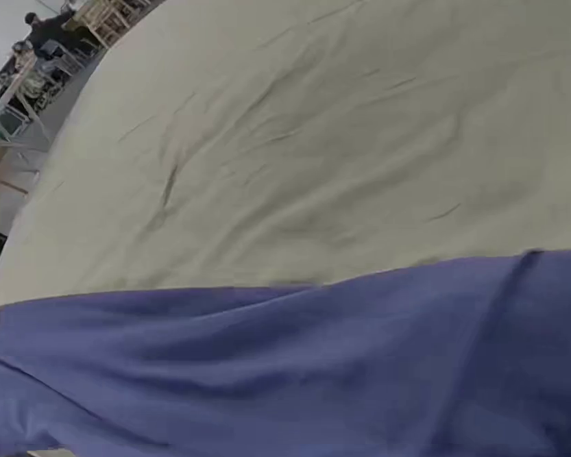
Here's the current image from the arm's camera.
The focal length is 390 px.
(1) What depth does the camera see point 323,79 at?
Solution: around 0.409 m
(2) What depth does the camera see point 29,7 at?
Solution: around 6.510 m
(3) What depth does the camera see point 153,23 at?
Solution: around 1.151 m
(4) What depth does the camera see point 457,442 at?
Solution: around 0.166 m
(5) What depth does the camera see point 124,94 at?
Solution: around 0.872 m
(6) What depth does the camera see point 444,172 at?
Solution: around 0.269 m
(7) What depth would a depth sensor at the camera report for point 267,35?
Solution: around 0.551 m
